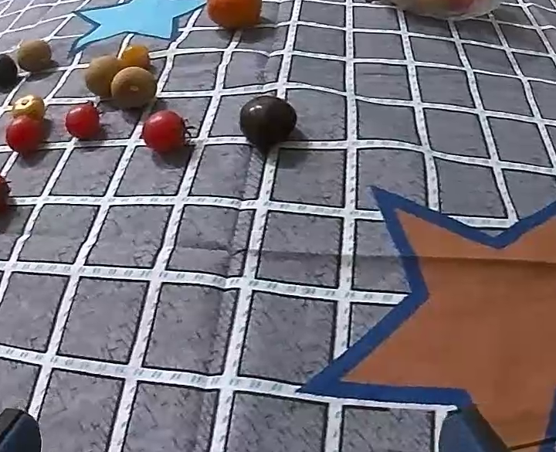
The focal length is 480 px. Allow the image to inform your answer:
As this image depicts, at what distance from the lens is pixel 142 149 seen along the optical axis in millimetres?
247

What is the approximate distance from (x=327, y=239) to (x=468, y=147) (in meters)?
0.101

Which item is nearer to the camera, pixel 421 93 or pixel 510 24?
pixel 421 93

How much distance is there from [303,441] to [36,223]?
6.53 inches

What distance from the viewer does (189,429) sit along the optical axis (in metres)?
0.154

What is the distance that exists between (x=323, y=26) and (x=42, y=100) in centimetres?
19.5

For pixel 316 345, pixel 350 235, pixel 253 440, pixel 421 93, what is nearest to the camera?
pixel 253 440

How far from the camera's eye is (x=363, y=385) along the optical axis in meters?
0.163

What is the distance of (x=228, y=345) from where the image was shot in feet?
0.572

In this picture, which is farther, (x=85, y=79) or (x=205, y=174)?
(x=85, y=79)

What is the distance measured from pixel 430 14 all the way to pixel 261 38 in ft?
0.423

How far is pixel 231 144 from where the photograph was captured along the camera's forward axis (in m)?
0.242

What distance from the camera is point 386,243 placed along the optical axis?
0.201 meters

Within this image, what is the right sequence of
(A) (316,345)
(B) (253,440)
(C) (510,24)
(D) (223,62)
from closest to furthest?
1. (B) (253,440)
2. (A) (316,345)
3. (D) (223,62)
4. (C) (510,24)

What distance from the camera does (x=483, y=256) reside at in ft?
0.639

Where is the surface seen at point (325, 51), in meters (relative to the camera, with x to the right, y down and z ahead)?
(0.032, -0.114, 0.296)

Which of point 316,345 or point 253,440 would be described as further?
point 316,345

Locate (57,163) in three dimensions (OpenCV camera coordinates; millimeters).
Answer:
(-123, -38, 246)

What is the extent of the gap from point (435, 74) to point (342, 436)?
225mm

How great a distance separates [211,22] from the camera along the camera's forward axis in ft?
1.090

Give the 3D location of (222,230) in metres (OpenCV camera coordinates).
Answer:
(-0.024, 0.002, 0.207)

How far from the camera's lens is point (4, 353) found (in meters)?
0.175

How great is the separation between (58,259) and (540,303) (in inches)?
8.53
